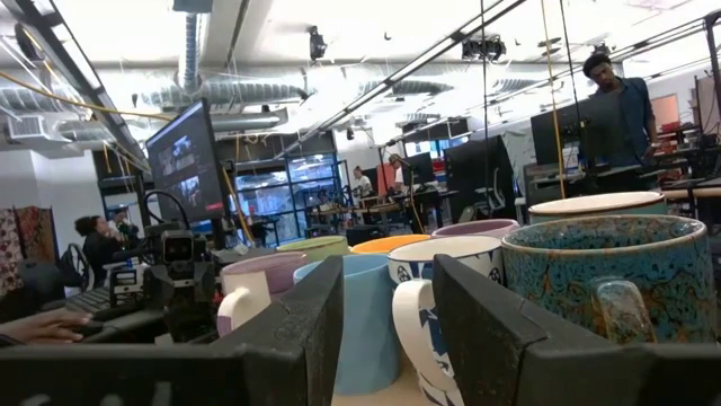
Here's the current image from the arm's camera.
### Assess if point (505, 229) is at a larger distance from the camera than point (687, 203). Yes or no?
no

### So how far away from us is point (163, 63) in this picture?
~3.9 m

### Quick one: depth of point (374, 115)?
~5.7 m

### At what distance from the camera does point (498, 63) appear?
~5.1 m

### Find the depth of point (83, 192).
~4.5 m

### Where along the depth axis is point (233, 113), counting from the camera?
~5.1 m

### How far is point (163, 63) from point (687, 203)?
~4.7 m

